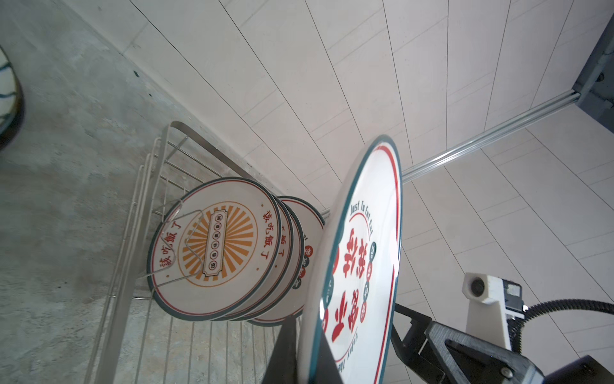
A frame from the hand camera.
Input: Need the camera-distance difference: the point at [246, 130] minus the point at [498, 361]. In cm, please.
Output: Approx. 39.9 cm.
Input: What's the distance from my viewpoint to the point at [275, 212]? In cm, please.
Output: Approx. 27.6 cm.
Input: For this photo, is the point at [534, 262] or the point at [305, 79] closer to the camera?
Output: The point at [305, 79].
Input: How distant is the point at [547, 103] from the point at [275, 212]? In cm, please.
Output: Approx. 95.7 cm.
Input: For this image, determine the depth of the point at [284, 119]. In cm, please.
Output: Approx. 58.9 cm.
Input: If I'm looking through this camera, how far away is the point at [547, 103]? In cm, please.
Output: Approx. 67.6 cm.
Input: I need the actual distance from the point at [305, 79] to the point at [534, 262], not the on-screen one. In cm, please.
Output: Approx. 78.7 cm.
